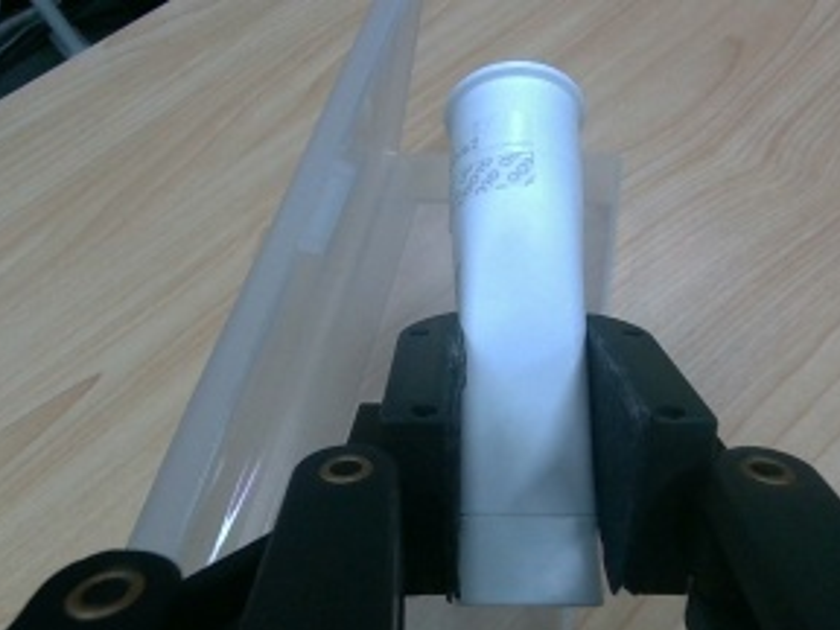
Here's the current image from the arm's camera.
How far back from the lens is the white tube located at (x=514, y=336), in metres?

The white tube located at (x=514, y=336) sits about 0.095 m away.

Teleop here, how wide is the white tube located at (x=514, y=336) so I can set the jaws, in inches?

Probably around 0.7 in.

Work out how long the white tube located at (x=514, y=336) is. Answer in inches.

About 3.4 in.

